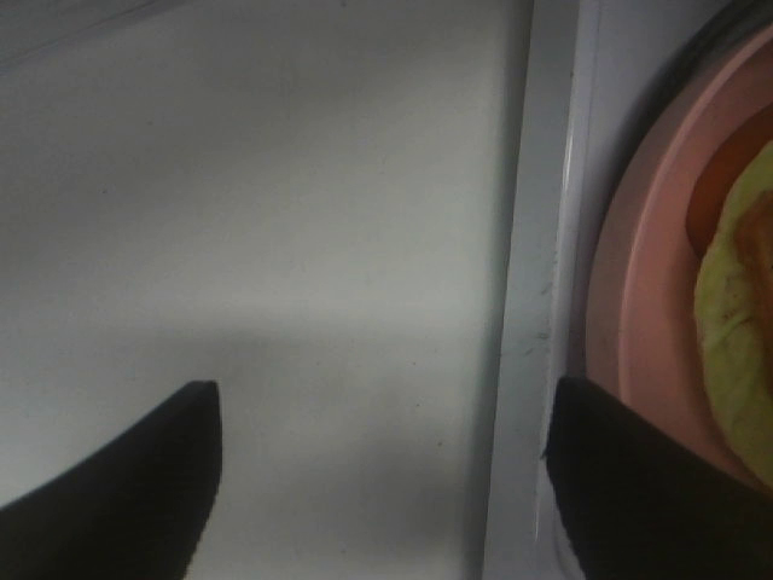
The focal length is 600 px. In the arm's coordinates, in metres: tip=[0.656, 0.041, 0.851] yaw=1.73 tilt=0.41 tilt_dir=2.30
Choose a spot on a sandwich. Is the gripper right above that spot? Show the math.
Sandwich: at (739, 326)
Going straight down, the gripper lands at: (280, 311)
Offset right in the picture ~ 0.135 m
Offset up in the picture ~ 0.002 m
Picture right, in the arm's axes = (cos(yaw), sin(yaw)) = (cos(1.73), sin(1.73)) = (-0.159, 0.987)
Picture up, in the arm's axes = (-sin(yaw), cos(yaw)) = (-0.987, -0.159)
Move = offset right * picture right + offset up * picture up = 0.135 * (-0.159, 0.987) + 0.002 * (-0.987, -0.159) = (-0.023, 0.133) m
Goal = tip + move = (0.656, 0.041) + (-0.023, 0.133) = (0.633, 0.174) m
Length of the move = sqrt((-0.023)**2 + 0.133**2) = 0.135 m
Lined up (within 0.02 m)? 0.135 >= 0.02, so no
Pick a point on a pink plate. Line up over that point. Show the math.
Pink plate: at (640, 314)
Going straight down, the gripper lands at: (280, 311)
Offset right in the picture ~ 0.108 m
Offset up in the picture ~ 0.005 m
Picture right, in the arm's axes = (cos(yaw), sin(yaw)) = (cos(1.73), sin(1.73)) = (-0.159, 0.987)
Picture up, in the arm's axes = (-sin(yaw), cos(yaw)) = (-0.987, -0.159)
Move = offset right * picture right + offset up * picture up = 0.108 * (-0.159, 0.987) + 0.005 * (-0.987, -0.159) = (-0.022, 0.106) m
Goal = tip + move = (0.656, 0.041) + (-0.022, 0.106) = (0.634, 0.147) m
Length of the move = sqrt((-0.022)**2 + 0.106**2) = 0.108 m
Lined up before the move (within 0.02 m)? 0.108 >= 0.02, so no
